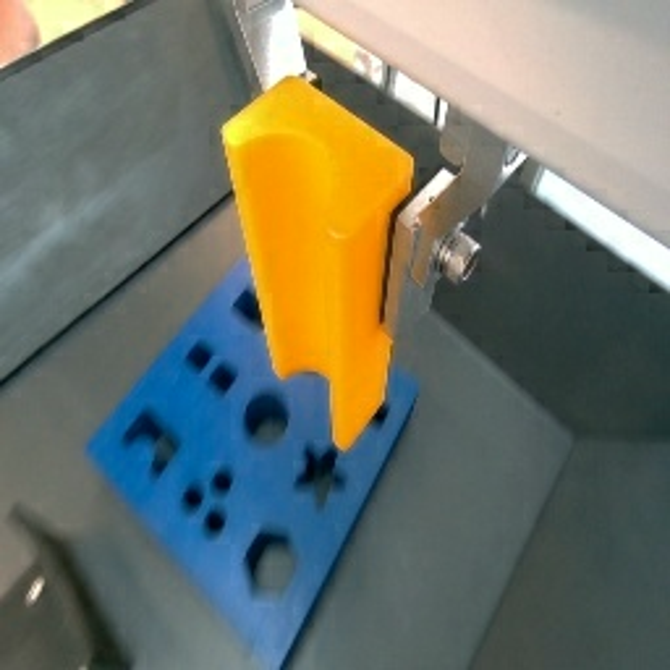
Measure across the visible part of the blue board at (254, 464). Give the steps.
Real size ≈ 22.6 cm
Endpoints: (140, 385), (348, 529)
Size in the image = √((348 − 140)² + (529 − 385)²) = 253 px
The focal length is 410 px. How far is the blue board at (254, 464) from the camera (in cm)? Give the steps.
Depth = focal length × real size / size in the image = 410 × 22.6 / 253 = 36.6 cm
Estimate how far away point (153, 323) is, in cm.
49.0
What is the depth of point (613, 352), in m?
0.38
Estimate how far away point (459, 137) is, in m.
0.09
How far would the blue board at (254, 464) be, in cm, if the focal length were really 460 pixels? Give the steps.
Depth = focal length × real size / size in the image = 460 × 22.6 / 253 = 41.1 cm
